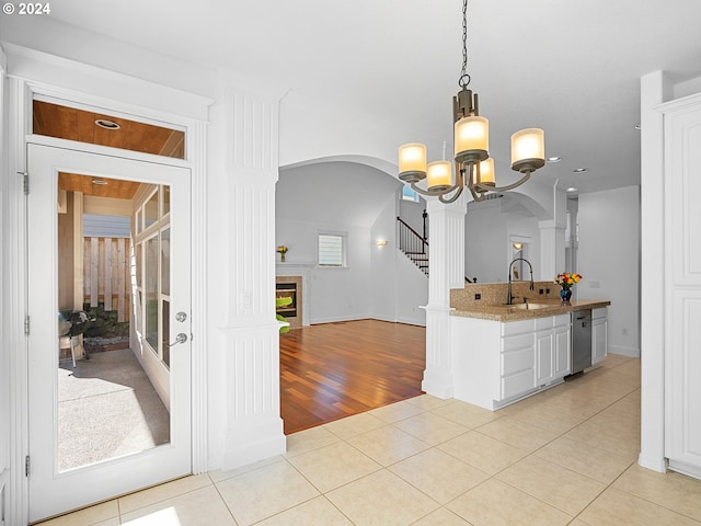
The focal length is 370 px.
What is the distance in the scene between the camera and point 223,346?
8.64ft

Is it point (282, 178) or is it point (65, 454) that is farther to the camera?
point (282, 178)

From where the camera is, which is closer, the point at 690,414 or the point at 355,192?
the point at 690,414

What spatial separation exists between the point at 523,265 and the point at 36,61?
1032 centimetres

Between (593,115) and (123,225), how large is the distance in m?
4.04

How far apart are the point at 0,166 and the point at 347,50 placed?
2.04 m

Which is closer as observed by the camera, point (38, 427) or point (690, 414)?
point (38, 427)

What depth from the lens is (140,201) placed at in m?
2.47

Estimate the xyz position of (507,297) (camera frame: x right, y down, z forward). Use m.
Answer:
(2.10, 0.46, 4.95)

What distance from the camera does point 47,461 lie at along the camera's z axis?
2.08 m

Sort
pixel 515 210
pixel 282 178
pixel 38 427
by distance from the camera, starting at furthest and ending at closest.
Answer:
pixel 515 210
pixel 282 178
pixel 38 427

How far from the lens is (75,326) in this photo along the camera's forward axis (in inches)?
86.7

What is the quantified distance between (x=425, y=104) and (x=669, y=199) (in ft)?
6.35

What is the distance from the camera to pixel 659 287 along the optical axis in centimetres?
260

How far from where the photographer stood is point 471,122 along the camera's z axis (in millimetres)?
1696

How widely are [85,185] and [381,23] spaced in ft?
6.55

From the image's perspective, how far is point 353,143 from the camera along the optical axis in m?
3.42

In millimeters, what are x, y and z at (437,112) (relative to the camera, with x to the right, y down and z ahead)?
(797, -1378, 3400)

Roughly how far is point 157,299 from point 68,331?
0.51 meters

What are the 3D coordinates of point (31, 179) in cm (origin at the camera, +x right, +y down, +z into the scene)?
(-177, -46, 206)

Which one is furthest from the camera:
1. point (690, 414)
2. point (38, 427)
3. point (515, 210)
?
point (515, 210)

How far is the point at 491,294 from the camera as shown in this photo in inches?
185

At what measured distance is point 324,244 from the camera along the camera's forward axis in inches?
379
